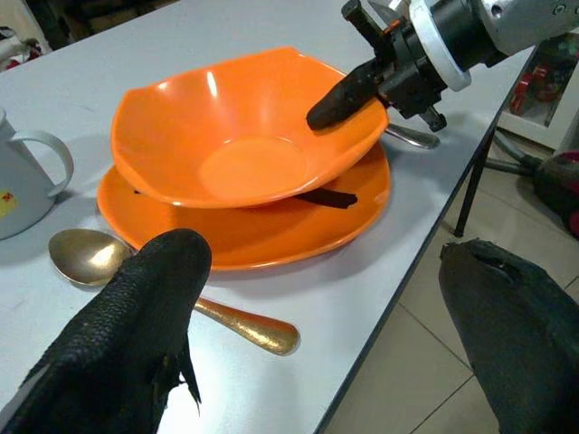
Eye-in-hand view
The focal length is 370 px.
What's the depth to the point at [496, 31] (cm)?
around 19.9 centimetres

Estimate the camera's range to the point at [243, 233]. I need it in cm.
around 25.4 centimetres

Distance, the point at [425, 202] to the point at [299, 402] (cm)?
around 16.3 centimetres

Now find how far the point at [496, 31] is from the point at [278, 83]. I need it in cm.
around 17.1 centimetres

